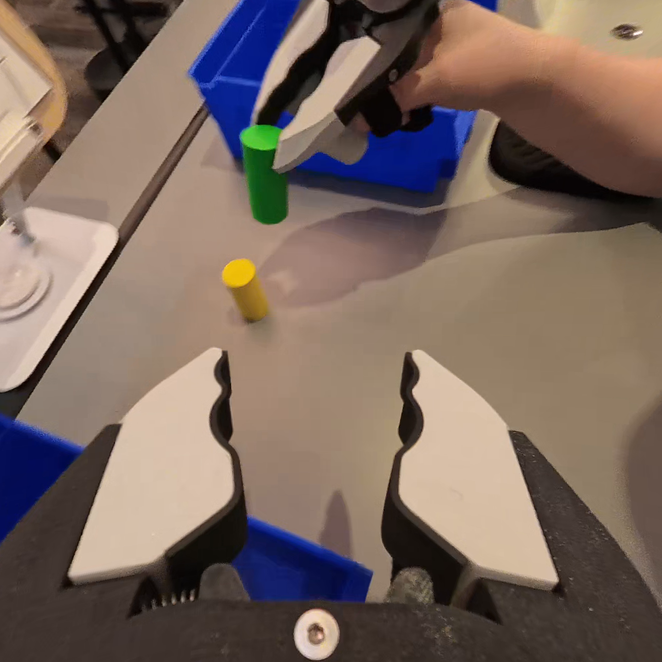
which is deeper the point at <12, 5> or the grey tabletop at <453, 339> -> the point at <12, 5>
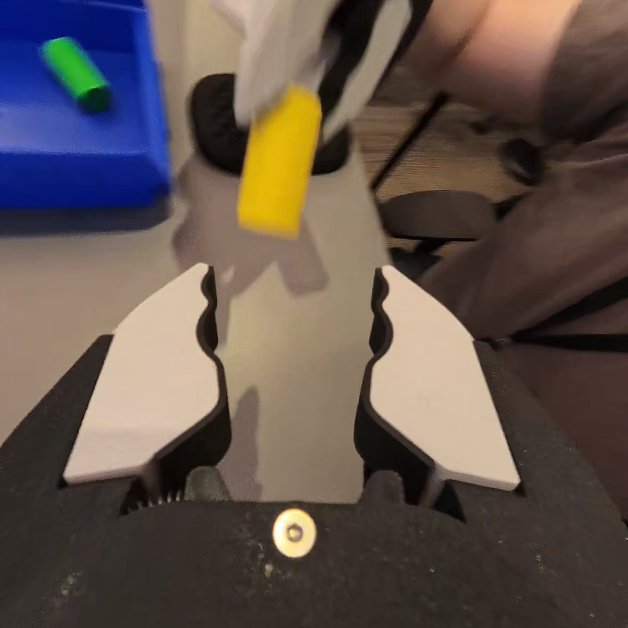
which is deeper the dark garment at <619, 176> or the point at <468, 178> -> the point at <468, 178>
